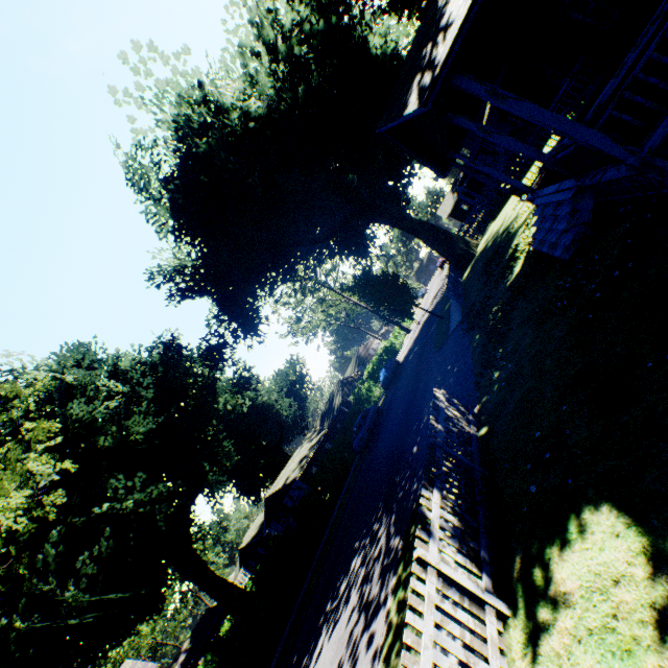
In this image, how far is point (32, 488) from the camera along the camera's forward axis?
12.1 m

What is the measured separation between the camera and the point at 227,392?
113ft

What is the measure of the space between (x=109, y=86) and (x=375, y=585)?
32766 millimetres

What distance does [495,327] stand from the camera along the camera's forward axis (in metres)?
11.4

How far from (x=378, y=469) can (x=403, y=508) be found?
7110 millimetres

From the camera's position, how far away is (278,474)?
56.8 m

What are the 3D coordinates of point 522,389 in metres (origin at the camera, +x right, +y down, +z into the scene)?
(4.02, 1.19, 7.13)

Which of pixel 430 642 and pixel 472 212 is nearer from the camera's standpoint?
pixel 430 642

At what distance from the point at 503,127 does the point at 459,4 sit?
1325 inches

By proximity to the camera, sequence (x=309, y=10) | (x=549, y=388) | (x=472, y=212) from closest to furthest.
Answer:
1. (x=549, y=388)
2. (x=309, y=10)
3. (x=472, y=212)

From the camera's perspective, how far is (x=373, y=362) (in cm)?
5594

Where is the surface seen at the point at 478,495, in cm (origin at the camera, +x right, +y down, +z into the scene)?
(254, 283, 586)

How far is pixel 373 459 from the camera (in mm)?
19953

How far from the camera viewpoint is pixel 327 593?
12.9 m

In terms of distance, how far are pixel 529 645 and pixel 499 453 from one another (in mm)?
3270

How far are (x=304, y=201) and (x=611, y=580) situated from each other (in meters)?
23.4

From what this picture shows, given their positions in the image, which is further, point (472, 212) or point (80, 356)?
point (472, 212)

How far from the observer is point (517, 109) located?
5.61 m

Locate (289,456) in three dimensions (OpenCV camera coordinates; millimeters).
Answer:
(-7894, 21825, 59438)

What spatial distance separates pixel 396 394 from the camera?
88.7 feet

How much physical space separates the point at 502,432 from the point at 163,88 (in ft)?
97.0

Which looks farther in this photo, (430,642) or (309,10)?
(309,10)

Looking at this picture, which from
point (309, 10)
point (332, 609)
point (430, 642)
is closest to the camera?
point (430, 642)
